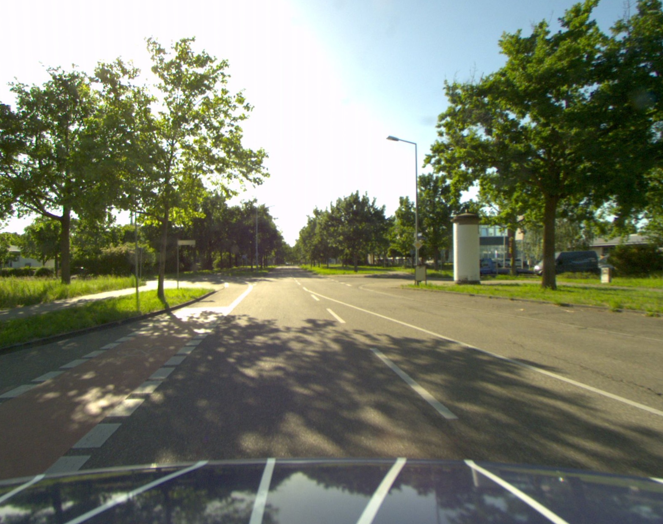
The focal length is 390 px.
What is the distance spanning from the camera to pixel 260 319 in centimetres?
1117

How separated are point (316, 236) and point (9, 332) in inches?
2647

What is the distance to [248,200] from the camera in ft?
198

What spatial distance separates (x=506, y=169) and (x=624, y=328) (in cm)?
717

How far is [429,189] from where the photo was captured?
4857 centimetres

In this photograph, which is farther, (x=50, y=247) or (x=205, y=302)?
(x=50, y=247)

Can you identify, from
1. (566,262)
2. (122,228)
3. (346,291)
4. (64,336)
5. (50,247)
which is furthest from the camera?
(122,228)

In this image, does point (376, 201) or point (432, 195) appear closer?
point (432, 195)

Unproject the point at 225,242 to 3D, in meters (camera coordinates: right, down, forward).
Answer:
(-15.90, -2.85, 54.49)

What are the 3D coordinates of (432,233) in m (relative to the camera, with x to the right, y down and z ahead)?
(11.70, -3.43, 49.83)

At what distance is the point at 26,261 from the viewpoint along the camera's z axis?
62.1 metres

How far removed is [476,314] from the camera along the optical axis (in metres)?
13.3

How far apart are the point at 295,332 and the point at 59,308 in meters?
9.65

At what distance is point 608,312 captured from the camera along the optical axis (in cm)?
1280

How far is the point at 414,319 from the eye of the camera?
1177 centimetres

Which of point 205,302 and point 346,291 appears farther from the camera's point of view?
point 346,291

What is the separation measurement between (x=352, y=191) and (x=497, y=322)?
41768mm

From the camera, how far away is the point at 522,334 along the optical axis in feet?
32.3

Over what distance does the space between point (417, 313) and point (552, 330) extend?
383 cm

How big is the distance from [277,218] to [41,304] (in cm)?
5909

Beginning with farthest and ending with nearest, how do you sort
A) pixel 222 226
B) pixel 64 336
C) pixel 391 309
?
pixel 222 226, pixel 391 309, pixel 64 336

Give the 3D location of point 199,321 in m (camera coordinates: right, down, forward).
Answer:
(-4.00, 1.77, 10.99)

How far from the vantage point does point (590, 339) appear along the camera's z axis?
9.47 meters
